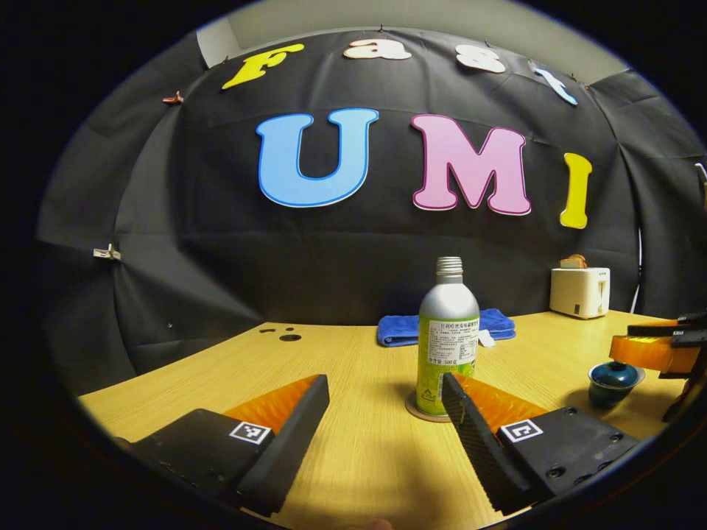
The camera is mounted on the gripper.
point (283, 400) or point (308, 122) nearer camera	Point (283, 400).
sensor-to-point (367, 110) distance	0.48m.
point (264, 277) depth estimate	0.58m.
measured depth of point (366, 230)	0.55m.
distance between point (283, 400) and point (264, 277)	0.52m.
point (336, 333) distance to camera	0.55m.
